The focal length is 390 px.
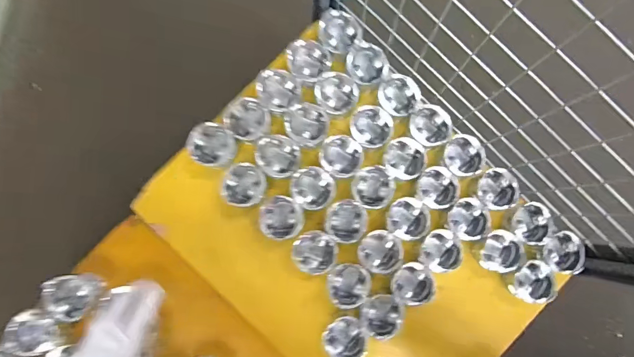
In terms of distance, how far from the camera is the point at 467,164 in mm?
671

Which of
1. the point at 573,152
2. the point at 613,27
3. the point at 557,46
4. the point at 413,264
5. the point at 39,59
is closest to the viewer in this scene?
the point at 613,27

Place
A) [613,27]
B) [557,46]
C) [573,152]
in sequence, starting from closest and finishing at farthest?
[613,27]
[557,46]
[573,152]

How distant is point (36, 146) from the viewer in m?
1.034

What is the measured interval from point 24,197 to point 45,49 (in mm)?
394

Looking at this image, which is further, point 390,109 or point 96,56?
point 96,56

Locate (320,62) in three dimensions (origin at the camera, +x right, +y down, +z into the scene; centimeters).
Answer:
(1.0, -20.2, 68.6)

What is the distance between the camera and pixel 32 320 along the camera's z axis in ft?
2.176

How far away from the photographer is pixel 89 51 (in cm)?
114.0

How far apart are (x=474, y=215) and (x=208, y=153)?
470 millimetres

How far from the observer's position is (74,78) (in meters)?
1.111

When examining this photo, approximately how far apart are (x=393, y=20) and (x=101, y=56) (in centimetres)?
91.1

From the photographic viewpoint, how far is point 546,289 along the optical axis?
629 millimetres

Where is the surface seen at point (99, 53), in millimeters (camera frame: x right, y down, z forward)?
(-597, -343, 1148)

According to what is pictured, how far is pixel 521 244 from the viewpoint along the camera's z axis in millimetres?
621

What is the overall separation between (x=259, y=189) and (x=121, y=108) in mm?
758

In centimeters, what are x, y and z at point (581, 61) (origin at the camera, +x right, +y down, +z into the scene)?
(26.0, -11.5, 36.2)

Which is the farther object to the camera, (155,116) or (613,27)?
(155,116)

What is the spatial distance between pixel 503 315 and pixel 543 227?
17.2cm

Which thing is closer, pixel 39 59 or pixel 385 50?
pixel 385 50

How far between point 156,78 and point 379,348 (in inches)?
41.10

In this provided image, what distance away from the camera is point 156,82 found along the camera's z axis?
4.166 ft

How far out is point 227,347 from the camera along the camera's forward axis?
0.689 m
